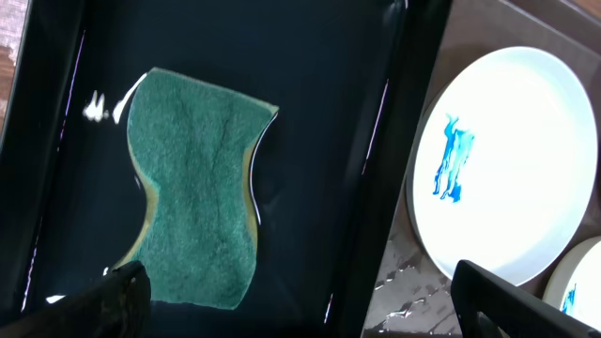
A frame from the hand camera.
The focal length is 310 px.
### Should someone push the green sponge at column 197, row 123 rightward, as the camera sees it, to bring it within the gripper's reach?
Yes

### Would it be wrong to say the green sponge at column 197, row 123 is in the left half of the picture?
No

